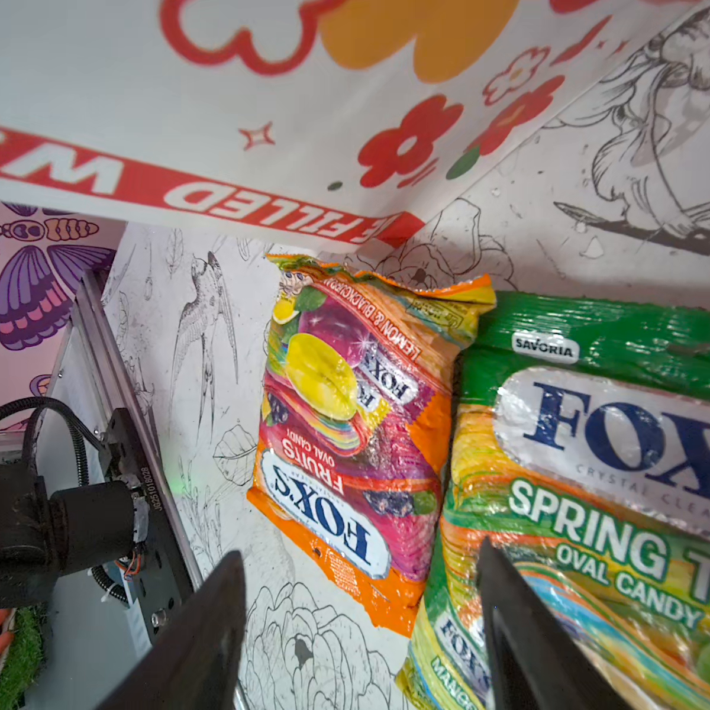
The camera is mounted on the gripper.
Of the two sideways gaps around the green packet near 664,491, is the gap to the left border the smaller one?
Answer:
No.
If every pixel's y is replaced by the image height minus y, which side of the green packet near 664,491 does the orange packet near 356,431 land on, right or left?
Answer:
Left.
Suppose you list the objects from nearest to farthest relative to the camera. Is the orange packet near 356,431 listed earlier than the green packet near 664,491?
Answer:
No.
